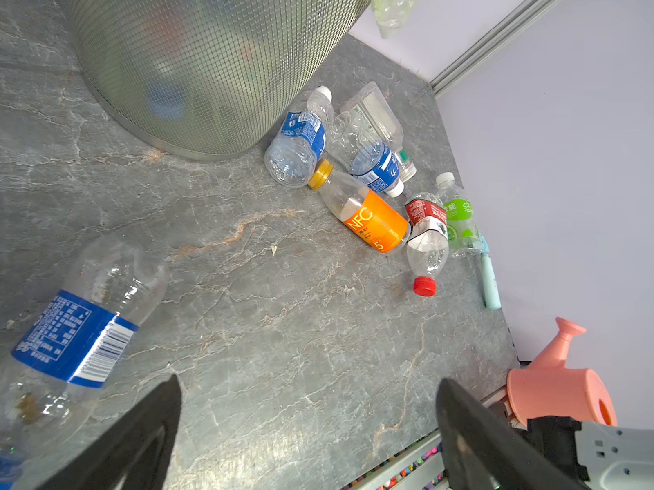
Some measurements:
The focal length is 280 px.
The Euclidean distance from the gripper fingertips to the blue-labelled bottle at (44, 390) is 165 mm.
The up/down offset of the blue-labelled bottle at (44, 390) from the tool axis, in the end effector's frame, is 57 mm down.
